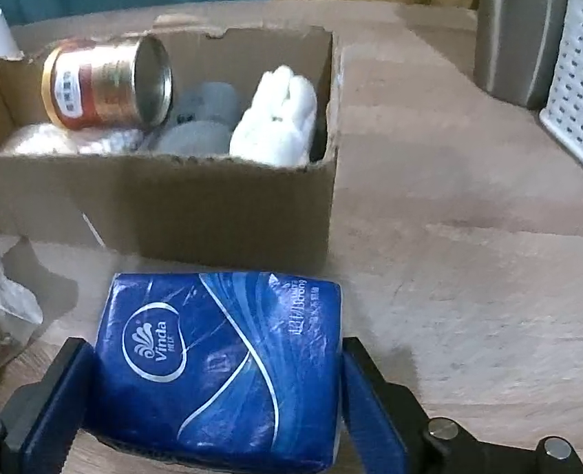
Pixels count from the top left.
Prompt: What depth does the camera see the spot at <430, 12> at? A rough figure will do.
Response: ~17in

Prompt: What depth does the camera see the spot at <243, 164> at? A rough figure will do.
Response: ~6in

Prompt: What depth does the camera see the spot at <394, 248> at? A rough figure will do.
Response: ~8in

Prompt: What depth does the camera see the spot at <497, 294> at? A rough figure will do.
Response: ~7in

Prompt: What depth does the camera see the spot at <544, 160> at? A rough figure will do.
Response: ~10in

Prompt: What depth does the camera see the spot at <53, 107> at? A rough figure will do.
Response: ~8in

